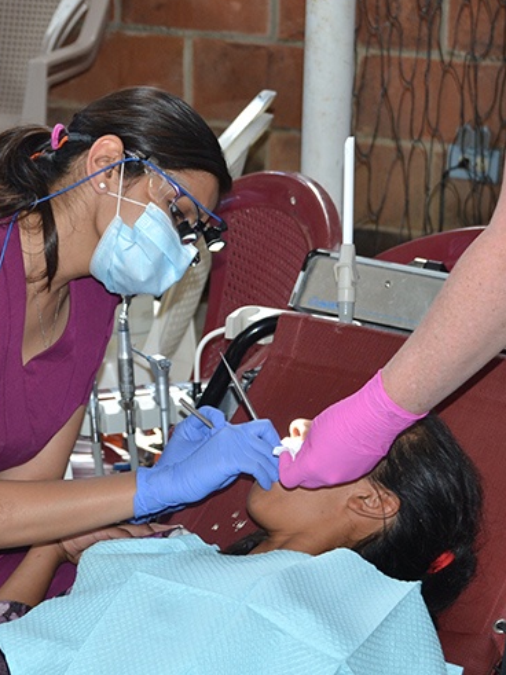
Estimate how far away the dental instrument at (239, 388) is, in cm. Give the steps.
Edge pixels: (222, 354), (254, 418)
Actual span ≈ 9.2 cm
Span in pixels = √((254 − 222)² + (418 − 354)²) = 72 px
Focal length ≈ 1360 px
Distance from the camera = focal length × actual span / span in pixels = 1360 × 9.2 / 72 = 173.8 cm
